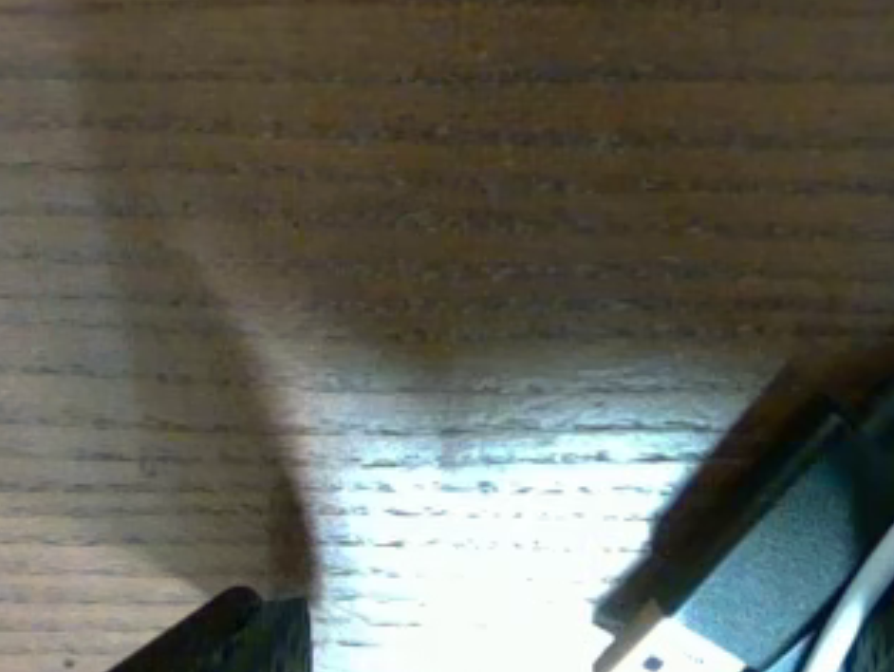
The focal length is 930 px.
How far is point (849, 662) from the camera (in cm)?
10.1
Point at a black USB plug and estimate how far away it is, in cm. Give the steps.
Position in the image: (738, 596)
Edge pixels: (722, 516), (837, 595)
Size in the image = sqrt((837 - 722)^2 + (595 - 516)^2) = 140 px
Actual size: about 1.4 cm
Distance from the camera = focal length * actual size / size in the image = 930 * 1.4 / 140 = 9.3 cm
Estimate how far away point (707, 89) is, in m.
0.082
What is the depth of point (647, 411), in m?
0.094
